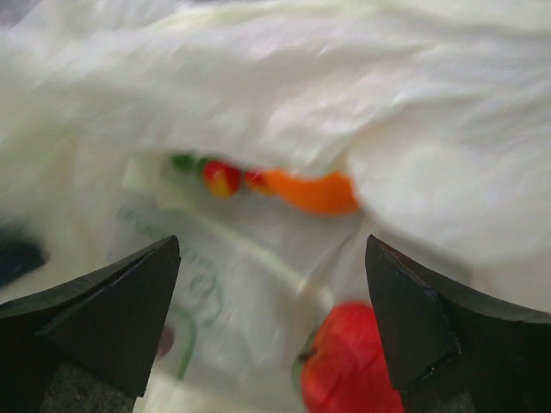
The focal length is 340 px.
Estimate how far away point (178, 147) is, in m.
0.244
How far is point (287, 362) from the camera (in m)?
0.222
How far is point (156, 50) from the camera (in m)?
0.250
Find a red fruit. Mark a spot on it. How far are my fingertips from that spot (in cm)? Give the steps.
Where the fingertips would meet: at (270, 247), depth ≈ 14.9 cm
Red fruit: at (222, 178), depth ≈ 21.9 cm
Forward = object depth − fingertip depth = 21.9 − 14.9 = 7.0 cm
Right of the fingertips ≈ -3.3 cm
Down from the fingertips ≈ -3.6 cm
Total distance = √(forward² + right² + down²) = √(7.0² + (-3.3)² + (-3.6)²) = 8.5 cm
